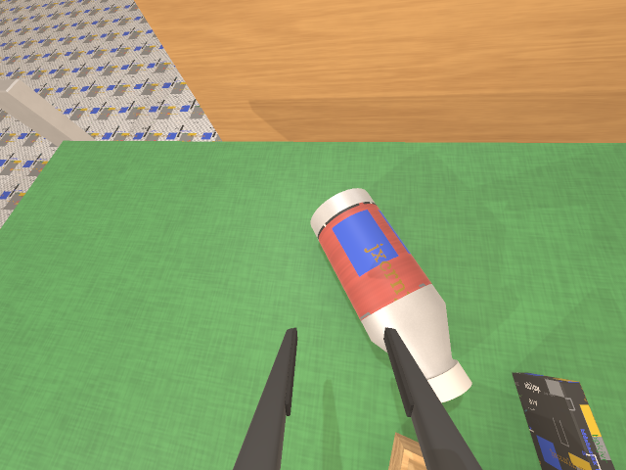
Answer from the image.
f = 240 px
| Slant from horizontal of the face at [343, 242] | 32 degrees |
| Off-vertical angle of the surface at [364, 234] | 90 degrees |
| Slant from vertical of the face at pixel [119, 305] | 90 degrees |
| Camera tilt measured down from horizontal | 65 degrees |
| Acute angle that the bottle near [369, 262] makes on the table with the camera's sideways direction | 65 degrees |
